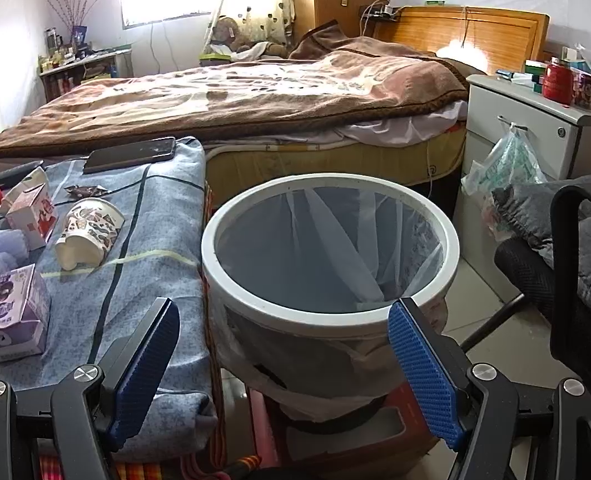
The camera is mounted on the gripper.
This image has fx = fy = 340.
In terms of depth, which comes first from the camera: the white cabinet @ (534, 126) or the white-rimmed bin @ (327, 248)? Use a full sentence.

In the depth comparison of the white cabinet @ (534, 126) and the white-rimmed bin @ (327, 248), the closer one is the white-rimmed bin.

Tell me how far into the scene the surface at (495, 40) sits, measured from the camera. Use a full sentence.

The camera sees the surface at (495, 40) at a depth of 40.2 inches.

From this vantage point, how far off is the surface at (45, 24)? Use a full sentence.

The surface at (45, 24) sits 73.2 inches from the camera.

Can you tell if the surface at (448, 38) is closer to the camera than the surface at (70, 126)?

No

